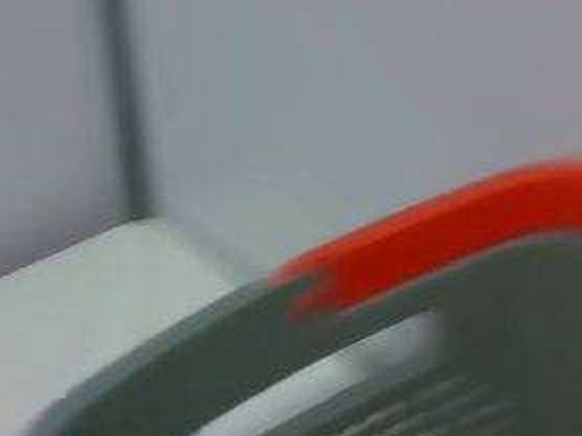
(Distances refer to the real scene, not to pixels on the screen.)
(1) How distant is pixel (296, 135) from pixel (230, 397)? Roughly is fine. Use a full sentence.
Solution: Pixel (296, 135) lies at a distance from pixel (230, 397) of about 29 centimetres.
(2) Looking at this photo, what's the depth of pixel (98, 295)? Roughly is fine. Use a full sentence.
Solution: In this image, the depth of pixel (98, 295) is roughly 76 centimetres.
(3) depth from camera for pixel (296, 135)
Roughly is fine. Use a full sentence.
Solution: The camera sees pixel (296, 135) at a depth of 69 centimetres.
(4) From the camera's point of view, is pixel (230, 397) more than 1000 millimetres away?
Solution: No
